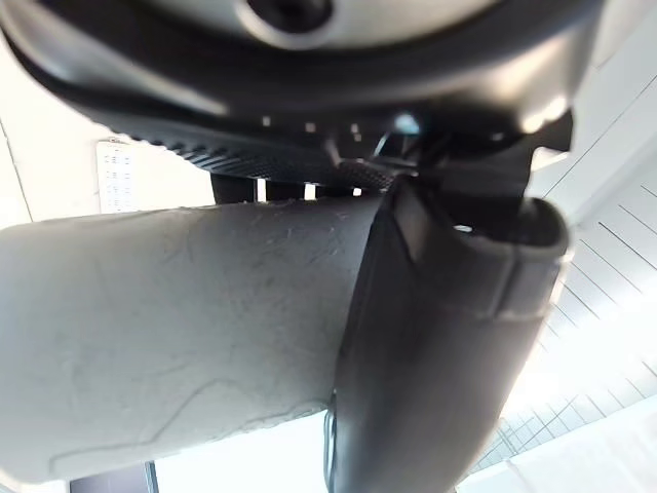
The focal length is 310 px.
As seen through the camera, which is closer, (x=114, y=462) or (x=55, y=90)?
(x=55, y=90)

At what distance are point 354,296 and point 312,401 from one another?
0.031 m

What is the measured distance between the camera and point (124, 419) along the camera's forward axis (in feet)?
0.248

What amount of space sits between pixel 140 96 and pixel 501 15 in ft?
0.176

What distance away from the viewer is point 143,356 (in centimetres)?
7.7

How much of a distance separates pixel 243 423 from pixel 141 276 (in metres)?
0.046

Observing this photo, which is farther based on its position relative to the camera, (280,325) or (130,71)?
(280,325)

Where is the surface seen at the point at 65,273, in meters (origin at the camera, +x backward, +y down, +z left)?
(-0.078, 0.004, 0.069)

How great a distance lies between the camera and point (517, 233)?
0.176 feet

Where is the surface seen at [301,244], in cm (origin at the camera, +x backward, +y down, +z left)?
(-9.0, -0.4, 1.2)

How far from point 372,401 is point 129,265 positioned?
2.71 inches

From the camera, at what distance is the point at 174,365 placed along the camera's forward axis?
77 mm

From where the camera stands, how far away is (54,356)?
0.244 ft

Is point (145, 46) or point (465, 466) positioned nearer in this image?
point (145, 46)

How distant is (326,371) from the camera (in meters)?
0.082

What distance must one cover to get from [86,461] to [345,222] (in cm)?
9.0

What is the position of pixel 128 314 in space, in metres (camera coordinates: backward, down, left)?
(-0.078, 0.014, 0.054)

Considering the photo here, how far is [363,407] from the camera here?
6.9cm

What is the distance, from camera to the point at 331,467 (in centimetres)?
8.3

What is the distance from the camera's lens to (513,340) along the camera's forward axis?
0.053m
